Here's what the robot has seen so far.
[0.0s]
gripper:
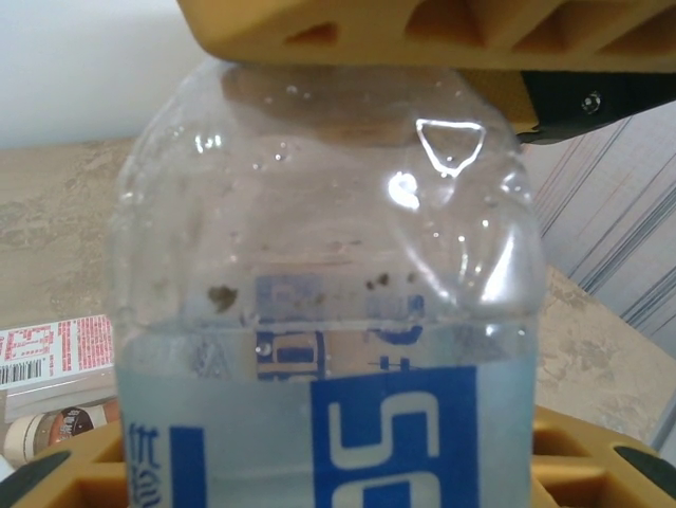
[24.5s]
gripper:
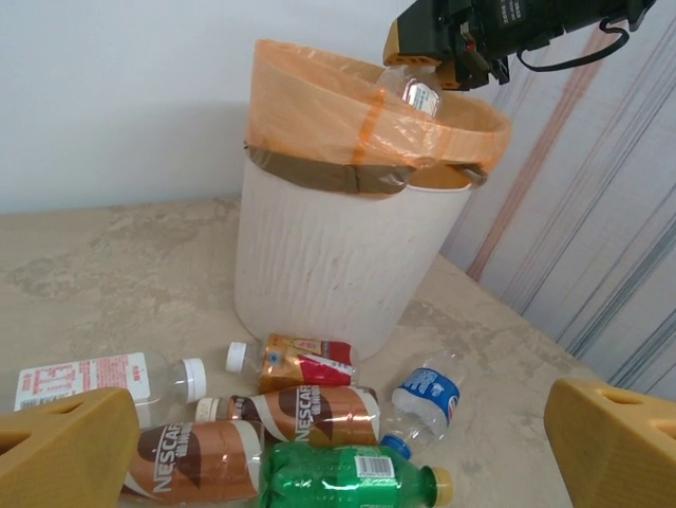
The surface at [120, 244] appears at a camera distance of 57 cm.
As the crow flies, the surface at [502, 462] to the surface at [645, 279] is 38 cm.
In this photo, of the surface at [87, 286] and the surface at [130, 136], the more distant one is the surface at [130, 136].
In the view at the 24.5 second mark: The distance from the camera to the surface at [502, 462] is 44 cm.
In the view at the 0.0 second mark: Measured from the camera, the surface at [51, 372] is 28 cm away.
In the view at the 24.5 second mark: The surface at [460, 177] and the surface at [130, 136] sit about 50 cm from each other.
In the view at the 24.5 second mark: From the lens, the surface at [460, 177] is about 37 cm away.
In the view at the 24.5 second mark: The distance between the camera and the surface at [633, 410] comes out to 7 cm.
